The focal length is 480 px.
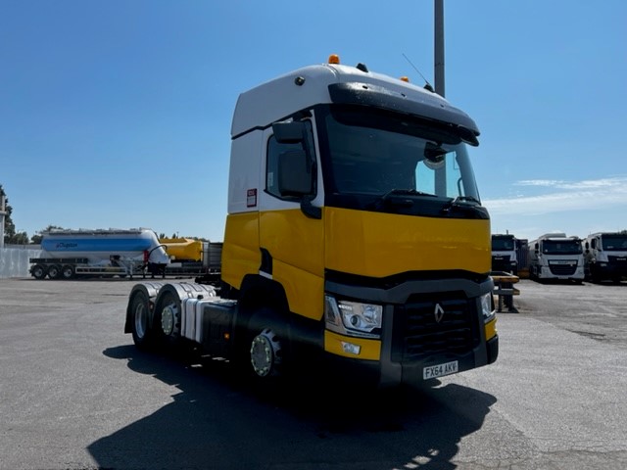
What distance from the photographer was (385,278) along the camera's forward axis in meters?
4.30

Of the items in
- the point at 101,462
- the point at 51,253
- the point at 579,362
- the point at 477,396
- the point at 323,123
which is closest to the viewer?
the point at 101,462

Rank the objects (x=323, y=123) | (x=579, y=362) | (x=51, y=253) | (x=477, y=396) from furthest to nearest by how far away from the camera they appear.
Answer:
(x=51, y=253) > (x=579, y=362) > (x=477, y=396) > (x=323, y=123)

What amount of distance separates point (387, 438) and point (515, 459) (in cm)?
107

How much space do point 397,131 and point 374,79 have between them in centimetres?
60

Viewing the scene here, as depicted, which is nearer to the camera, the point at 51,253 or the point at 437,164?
the point at 437,164

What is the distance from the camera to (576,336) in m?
10.3

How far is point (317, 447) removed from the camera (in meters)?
4.13

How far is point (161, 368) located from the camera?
7.18 metres

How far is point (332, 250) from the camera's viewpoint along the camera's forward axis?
4.35 m

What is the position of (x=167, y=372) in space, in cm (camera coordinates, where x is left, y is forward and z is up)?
(209, 692, -196)

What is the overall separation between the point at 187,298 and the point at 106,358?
1.78m

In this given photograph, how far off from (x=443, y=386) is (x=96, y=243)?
34782 millimetres

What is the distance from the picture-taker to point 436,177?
5.27m

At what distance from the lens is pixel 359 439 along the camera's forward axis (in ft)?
14.3

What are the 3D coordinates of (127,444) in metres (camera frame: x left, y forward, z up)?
(1.61, 4.20, -1.81)

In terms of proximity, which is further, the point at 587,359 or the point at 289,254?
the point at 587,359

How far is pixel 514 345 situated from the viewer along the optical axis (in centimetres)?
920

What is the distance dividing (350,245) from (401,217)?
558 millimetres

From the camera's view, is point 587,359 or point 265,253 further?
point 587,359

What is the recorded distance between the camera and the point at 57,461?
3.83 meters

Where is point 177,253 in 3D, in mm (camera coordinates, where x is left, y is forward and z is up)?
(9093, 32500, -1215)

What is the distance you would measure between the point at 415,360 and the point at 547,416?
181cm
